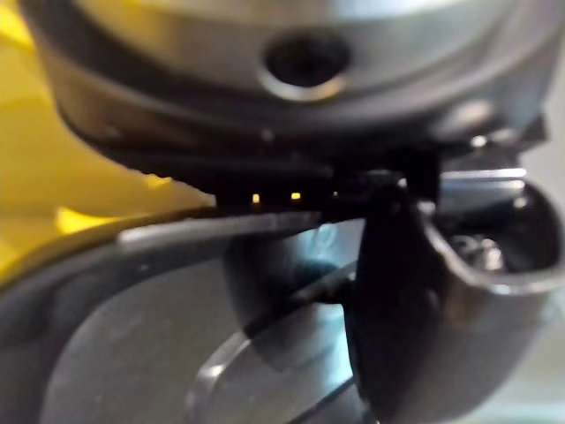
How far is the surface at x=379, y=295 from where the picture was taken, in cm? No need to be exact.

about 6 centimetres

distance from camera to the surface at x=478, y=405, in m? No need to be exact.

about 0.06 metres

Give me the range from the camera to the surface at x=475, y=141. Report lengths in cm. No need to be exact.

about 5 centimetres

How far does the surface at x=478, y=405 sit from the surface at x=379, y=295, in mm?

about 33 millimetres

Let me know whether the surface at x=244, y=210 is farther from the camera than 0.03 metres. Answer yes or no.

yes

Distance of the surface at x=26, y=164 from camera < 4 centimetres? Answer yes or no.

no

